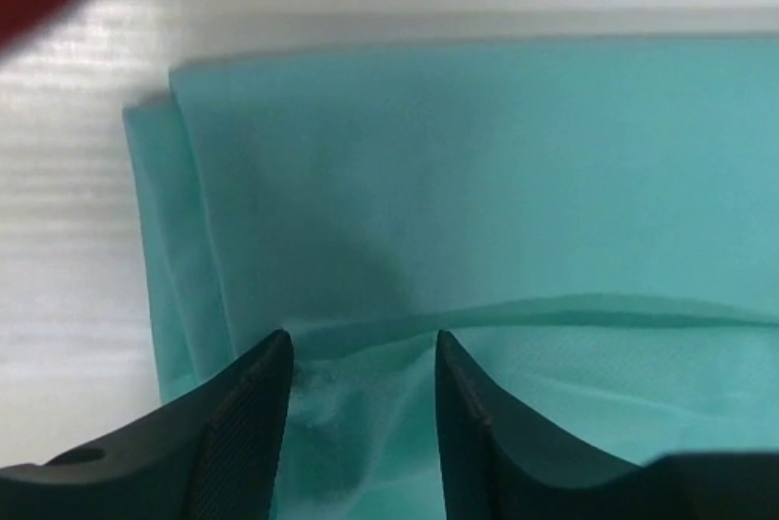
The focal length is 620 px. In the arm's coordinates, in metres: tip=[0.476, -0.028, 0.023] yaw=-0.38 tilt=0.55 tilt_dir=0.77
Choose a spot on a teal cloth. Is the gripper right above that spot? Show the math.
Teal cloth: pixel (639, 222)
Where the gripper would land: (350, 318)
Offset right in the image ≈ 0.080 m
Offset up in the image ≈ 0.021 m
Image right, in the arm's axes = (cos(yaw), sin(yaw)) = (cos(-0.38), sin(-0.38)) = (0.929, -0.371)
Image up, in the arm's axes = (-sin(yaw), cos(yaw)) = (0.371, 0.929)
Move = offset right * image right + offset up * image up = 0.080 * (0.929, -0.371) + 0.021 * (0.371, 0.929) = (0.082, -0.010) m
Target = tip + move = (0.476, -0.028) + (0.082, -0.010) = (0.558, -0.038) m
Distance to move = sqrt(0.082^2 + (-0.010)^2) = 0.083 m
Lined up (within 0.02 m)? 0.083 >= 0.02, so no
